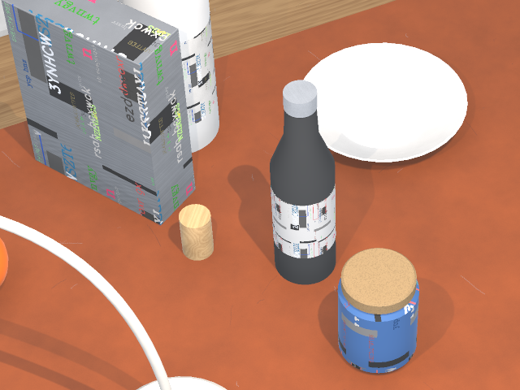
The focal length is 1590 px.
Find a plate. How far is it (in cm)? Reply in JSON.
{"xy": [387, 101], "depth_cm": 169.5}
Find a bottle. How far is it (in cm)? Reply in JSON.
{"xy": [303, 192], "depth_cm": 143.9}
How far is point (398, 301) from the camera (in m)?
1.39
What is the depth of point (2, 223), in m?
1.25
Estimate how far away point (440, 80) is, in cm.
169.6
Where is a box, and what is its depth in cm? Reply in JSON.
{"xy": [105, 99], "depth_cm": 150.4}
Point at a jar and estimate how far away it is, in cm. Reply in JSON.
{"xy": [378, 310], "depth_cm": 139.3}
